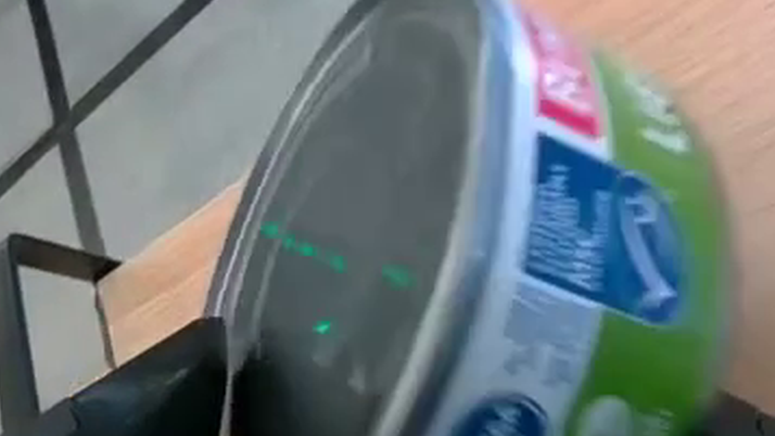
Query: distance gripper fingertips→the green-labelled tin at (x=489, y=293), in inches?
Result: 1.9 inches.
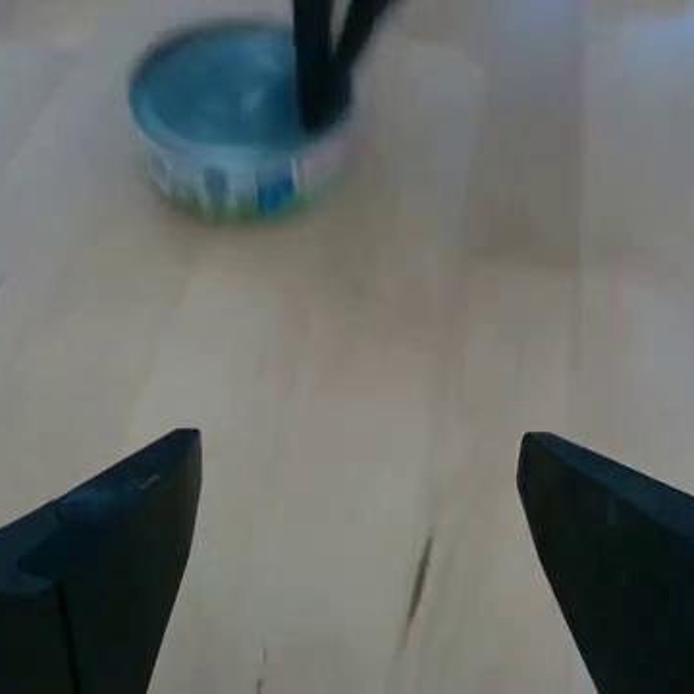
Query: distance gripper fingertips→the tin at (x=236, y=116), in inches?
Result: 6.9 inches.
